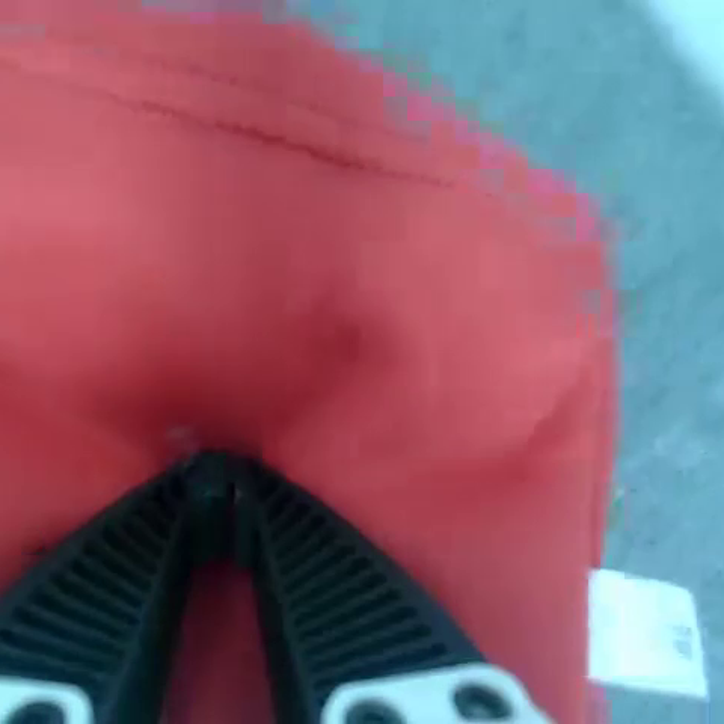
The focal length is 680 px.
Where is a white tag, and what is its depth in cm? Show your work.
Pixel: (643, 622)
Endpoints: (646, 689), (650, 579)
Apparent size = sqrt((650 - 646)^2 + (689 - 579)^2) = 110 px
True size ≈ 3.4 cm
Depth = focal length * true size / apparent size = 680 * 3.4 / 110 = 21.0 cm
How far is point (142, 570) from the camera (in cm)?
10.0
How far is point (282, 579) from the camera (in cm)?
9.8
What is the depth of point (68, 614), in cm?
8.9
